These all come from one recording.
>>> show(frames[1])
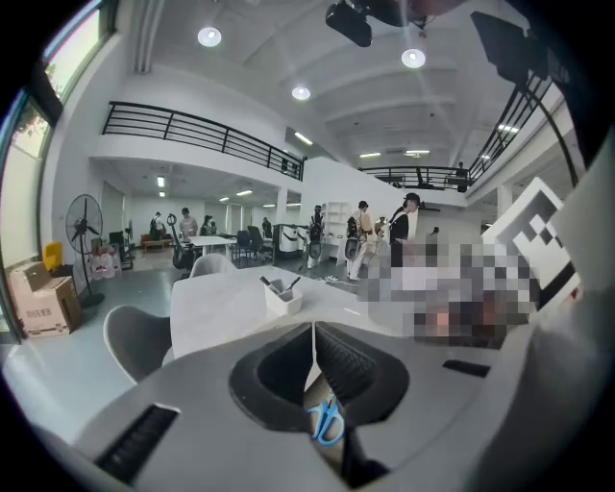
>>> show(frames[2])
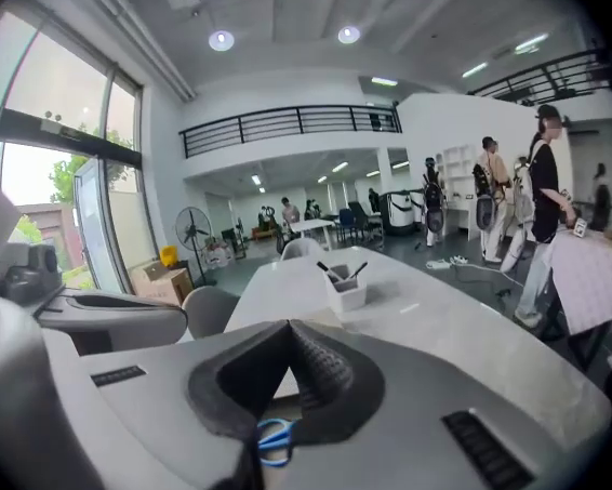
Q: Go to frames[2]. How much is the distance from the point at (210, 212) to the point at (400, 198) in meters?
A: They're about 5.32 m apart.
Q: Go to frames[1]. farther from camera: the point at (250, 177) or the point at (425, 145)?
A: I'd go with the point at (425, 145).
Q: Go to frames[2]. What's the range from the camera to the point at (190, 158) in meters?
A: Roughly 3.06 m from the viewpoint.
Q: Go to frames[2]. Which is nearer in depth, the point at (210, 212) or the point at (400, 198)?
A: The point at (400, 198) is closest.
